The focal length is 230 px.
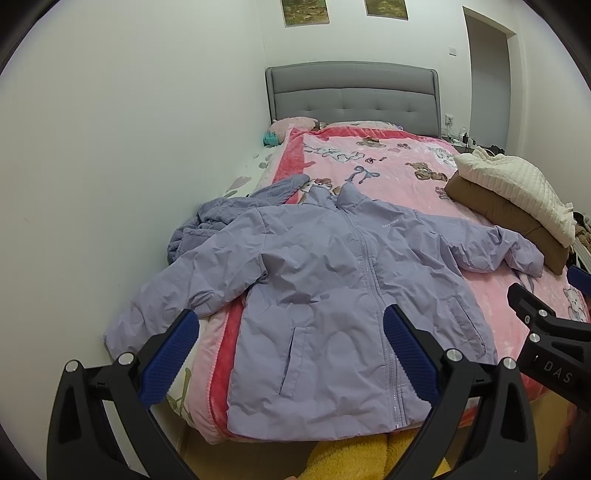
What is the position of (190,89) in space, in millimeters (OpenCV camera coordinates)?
(-397, -611, 658)

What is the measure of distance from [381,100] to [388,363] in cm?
204.5

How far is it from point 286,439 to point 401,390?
0.667 ft

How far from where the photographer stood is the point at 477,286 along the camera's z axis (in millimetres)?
417

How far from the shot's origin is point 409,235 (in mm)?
519

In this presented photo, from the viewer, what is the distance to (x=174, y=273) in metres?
0.479

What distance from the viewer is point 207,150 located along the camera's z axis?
2.786 feet

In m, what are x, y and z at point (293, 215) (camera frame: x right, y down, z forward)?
(0.002, -0.086, 0.598)

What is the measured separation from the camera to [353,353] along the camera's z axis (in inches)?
13.95

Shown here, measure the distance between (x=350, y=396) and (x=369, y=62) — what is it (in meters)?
2.304

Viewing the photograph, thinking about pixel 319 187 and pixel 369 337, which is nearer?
pixel 369 337

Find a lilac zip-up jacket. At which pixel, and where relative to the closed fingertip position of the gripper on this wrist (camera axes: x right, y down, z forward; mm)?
(318, 288), offset (50, 48, 318)

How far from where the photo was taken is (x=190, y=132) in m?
0.714

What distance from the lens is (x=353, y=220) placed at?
0.610 metres

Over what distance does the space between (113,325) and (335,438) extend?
20.63 inches

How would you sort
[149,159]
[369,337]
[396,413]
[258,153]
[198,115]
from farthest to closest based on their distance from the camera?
[258,153] → [198,115] → [149,159] → [369,337] → [396,413]

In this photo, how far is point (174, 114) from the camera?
60.6cm

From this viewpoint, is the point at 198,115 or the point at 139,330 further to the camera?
the point at 198,115
